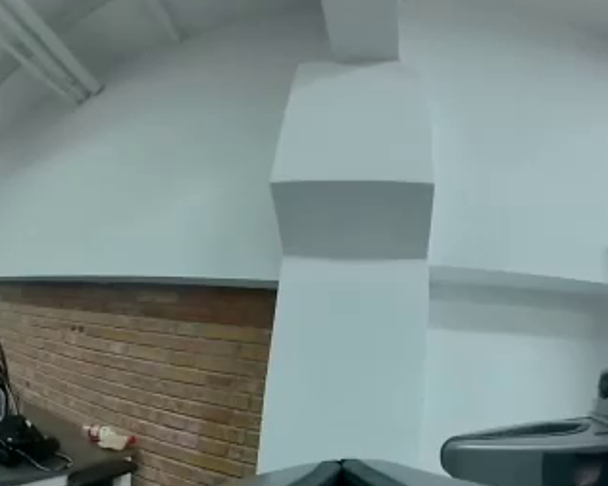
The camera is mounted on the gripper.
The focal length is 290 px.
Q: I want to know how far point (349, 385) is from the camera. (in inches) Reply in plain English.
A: Estimated at 25.6 inches.
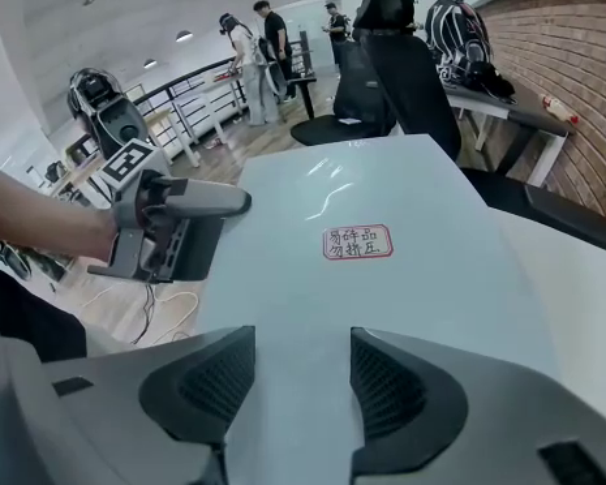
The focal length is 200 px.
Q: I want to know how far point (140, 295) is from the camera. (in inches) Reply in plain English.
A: Estimated at 47.0 inches.
